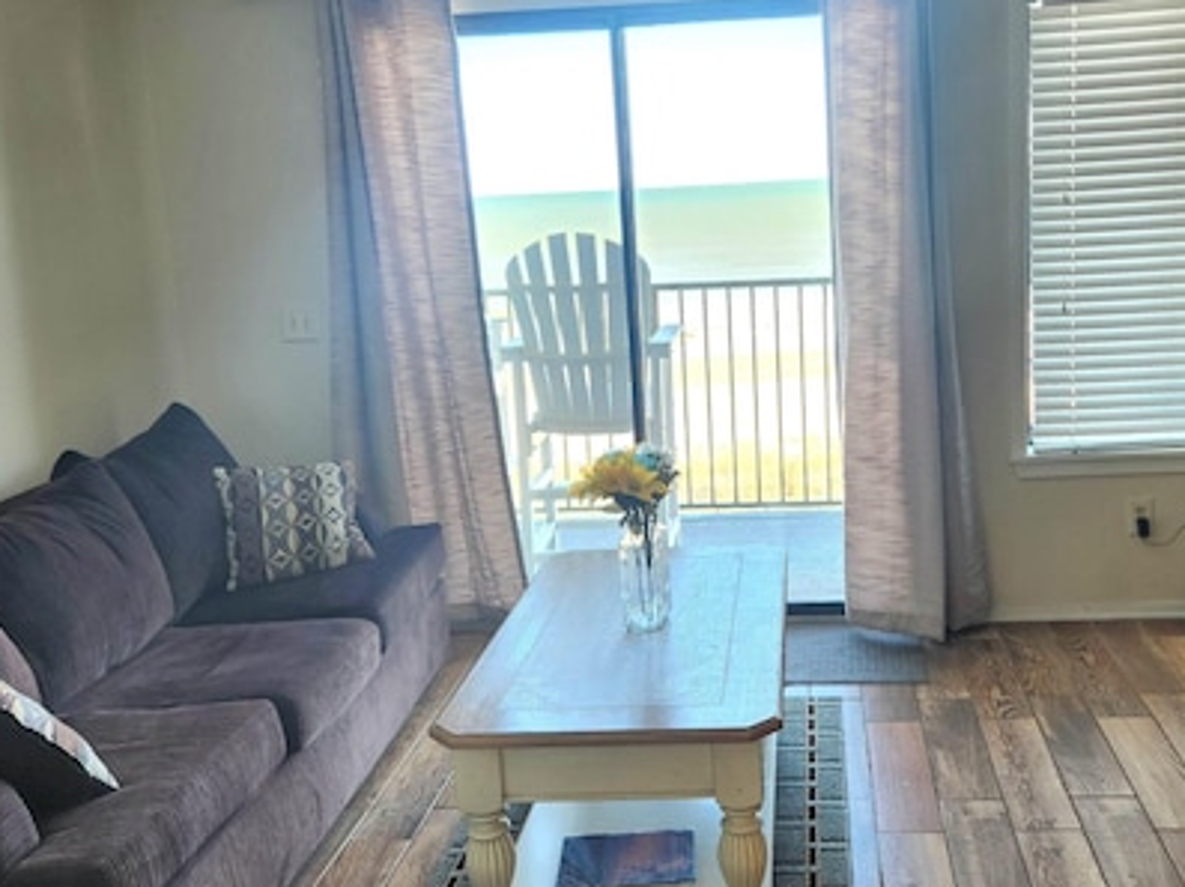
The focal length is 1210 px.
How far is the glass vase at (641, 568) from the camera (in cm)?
280.5
